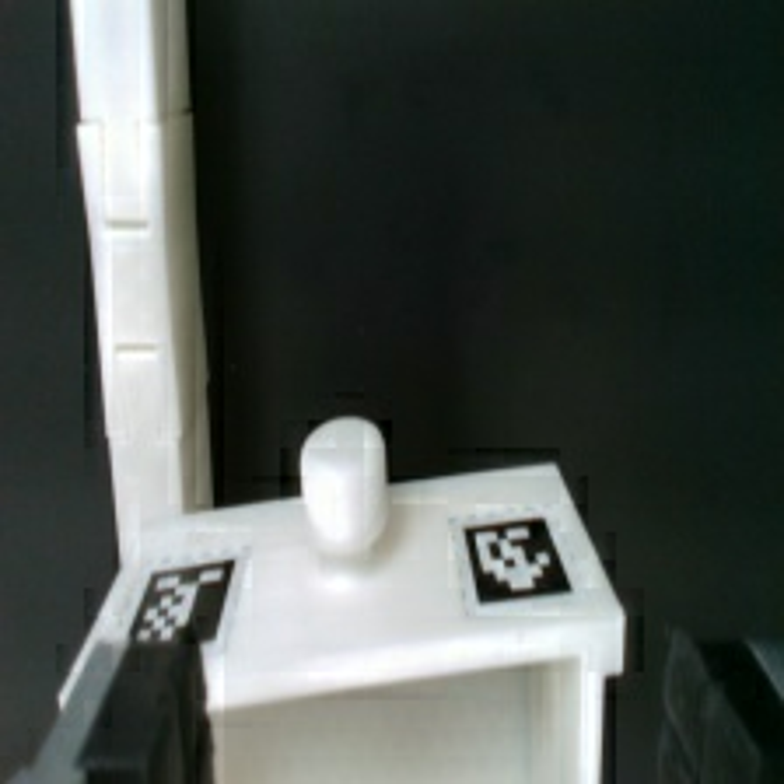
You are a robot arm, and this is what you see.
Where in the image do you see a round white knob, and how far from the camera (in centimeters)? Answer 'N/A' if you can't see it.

(344, 484), 11.3 centimetres

